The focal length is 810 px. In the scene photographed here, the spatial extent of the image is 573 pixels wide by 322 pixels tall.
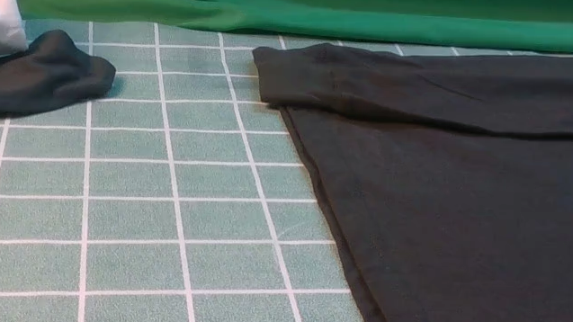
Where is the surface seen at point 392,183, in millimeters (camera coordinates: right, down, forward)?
(61, 13, 473)

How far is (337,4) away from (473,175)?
0.759ft

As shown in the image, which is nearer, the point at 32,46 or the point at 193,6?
the point at 32,46

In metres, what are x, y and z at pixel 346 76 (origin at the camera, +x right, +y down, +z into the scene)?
(0.041, -0.058, 0.567)

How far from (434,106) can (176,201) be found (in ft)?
0.694

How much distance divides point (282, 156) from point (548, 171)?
0.539 ft

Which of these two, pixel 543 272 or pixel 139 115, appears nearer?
pixel 543 272

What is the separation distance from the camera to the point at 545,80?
61.1 centimetres

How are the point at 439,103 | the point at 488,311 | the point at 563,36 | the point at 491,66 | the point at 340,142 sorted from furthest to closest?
1. the point at 563,36
2. the point at 491,66
3. the point at 439,103
4. the point at 340,142
5. the point at 488,311

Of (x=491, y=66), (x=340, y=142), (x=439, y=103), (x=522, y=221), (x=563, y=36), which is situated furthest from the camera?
(x=563, y=36)

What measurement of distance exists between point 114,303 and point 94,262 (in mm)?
31

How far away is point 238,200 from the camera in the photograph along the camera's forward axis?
1.433ft

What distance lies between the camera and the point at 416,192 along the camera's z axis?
467 millimetres

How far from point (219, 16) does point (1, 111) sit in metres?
0.210

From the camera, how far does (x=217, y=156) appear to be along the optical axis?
474 mm

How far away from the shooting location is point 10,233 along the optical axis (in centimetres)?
38.5

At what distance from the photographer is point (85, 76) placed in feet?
1.699

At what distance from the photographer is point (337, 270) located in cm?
39.5

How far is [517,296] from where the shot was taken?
397mm

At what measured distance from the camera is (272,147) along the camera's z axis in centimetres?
49.3

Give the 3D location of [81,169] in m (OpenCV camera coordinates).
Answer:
(-0.113, 0.005, 0.443)

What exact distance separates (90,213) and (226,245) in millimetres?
72

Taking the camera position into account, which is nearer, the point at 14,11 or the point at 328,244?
the point at 328,244
